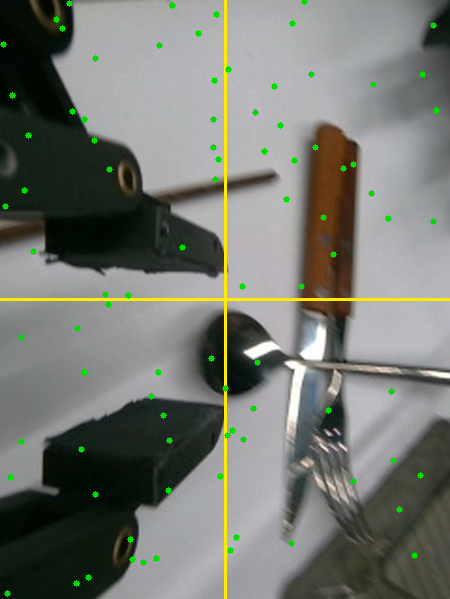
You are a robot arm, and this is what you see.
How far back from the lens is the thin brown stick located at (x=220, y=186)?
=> 185 millimeters.
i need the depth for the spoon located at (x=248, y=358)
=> 171 millimeters.
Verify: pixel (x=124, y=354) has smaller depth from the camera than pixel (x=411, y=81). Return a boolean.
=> True
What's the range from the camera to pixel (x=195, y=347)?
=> 173 millimeters.
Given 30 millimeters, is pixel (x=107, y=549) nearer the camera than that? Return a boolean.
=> False
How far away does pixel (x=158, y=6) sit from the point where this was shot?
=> 179 millimeters.
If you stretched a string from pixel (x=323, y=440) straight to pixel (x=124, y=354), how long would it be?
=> 108 millimeters.
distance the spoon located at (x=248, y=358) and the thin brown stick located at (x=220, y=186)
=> 78 millimeters.
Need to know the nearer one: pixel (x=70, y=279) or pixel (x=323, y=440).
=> Pixel (x=70, y=279).
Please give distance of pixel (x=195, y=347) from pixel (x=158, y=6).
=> 151 millimeters.
